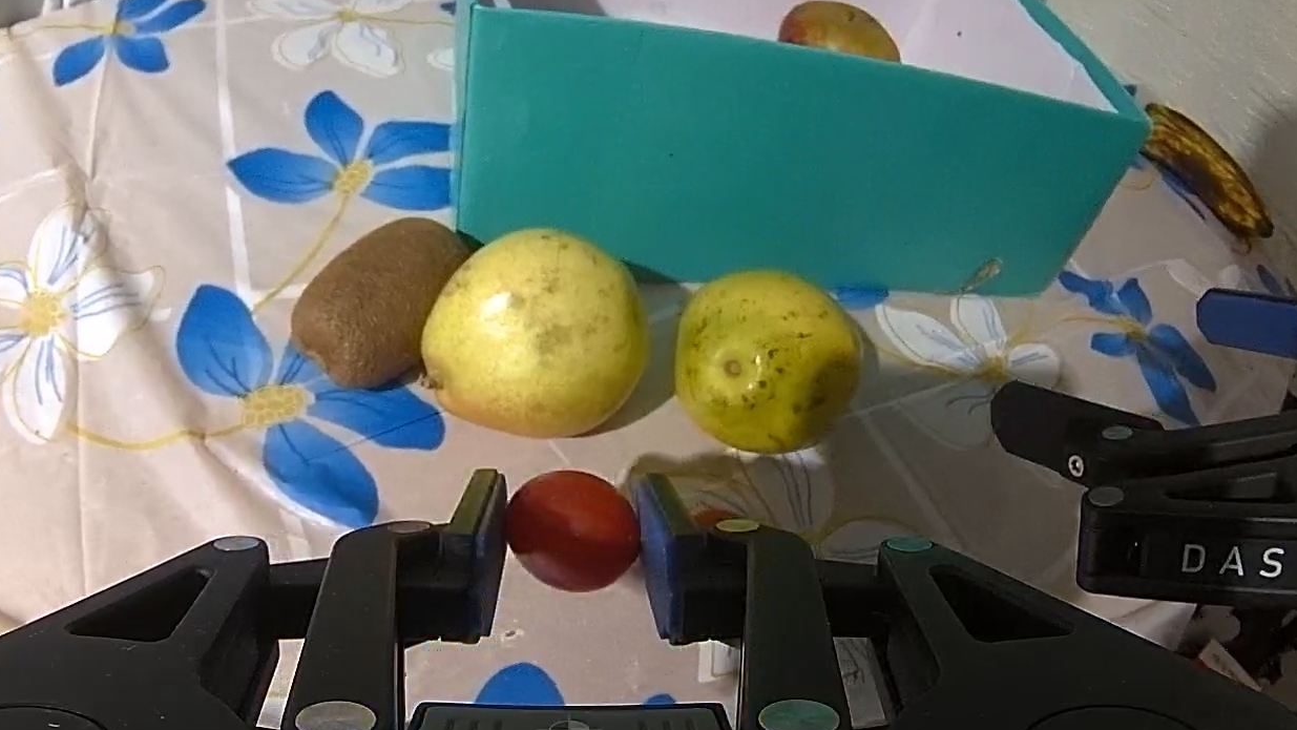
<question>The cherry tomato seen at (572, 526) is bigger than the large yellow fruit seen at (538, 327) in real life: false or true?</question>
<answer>False</answer>
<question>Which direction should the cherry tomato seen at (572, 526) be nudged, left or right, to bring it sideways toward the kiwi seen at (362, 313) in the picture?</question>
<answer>Left</answer>
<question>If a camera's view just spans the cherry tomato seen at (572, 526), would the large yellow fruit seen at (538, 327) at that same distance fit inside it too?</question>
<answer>No</answer>
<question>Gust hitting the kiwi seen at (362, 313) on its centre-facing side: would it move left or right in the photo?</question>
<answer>Left</answer>
